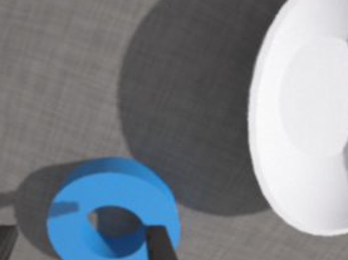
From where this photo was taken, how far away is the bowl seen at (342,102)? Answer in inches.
Roughly 5.3 in.

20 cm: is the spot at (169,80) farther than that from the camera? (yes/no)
No.

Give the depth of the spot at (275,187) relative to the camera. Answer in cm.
Depth: 11.9 cm.

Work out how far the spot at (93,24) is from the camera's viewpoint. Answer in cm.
Roughly 11.6 cm.

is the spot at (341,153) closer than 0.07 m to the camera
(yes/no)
No.

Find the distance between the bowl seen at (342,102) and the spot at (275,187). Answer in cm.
Somewhere around 6.4 cm.

